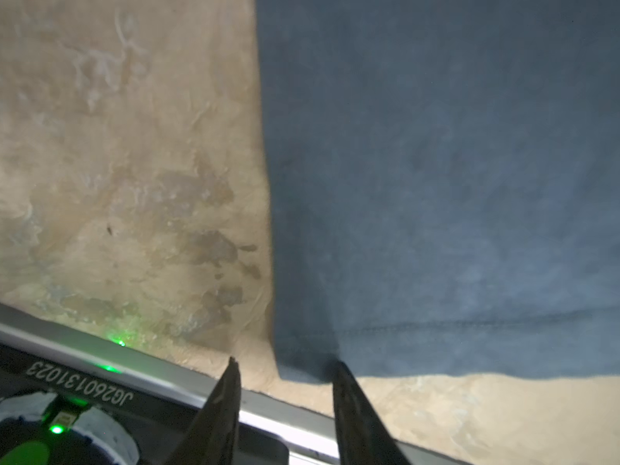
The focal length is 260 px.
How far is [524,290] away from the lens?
0.092 m

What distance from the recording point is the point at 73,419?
0.103 meters

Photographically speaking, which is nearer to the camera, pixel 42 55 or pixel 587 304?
pixel 42 55

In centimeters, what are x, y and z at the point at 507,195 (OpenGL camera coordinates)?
(5.6, 1.0, -7.9)

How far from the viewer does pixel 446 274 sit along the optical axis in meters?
0.090

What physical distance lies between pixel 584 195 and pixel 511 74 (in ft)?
0.129

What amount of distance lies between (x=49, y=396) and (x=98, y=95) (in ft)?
0.392

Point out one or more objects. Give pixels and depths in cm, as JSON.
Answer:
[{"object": "sleeve", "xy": [452, 181], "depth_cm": 7.8}]

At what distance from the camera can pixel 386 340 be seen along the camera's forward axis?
101 millimetres

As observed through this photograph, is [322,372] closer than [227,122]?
No

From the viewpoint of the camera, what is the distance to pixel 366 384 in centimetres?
11.1

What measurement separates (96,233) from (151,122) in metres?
0.042

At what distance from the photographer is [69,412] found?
104mm

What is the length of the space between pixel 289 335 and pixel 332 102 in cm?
7.7

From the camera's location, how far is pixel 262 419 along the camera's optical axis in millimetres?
115

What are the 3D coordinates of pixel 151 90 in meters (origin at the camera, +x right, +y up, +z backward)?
(-0.044, 0.037, -0.067)

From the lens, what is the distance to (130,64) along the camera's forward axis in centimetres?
6.5
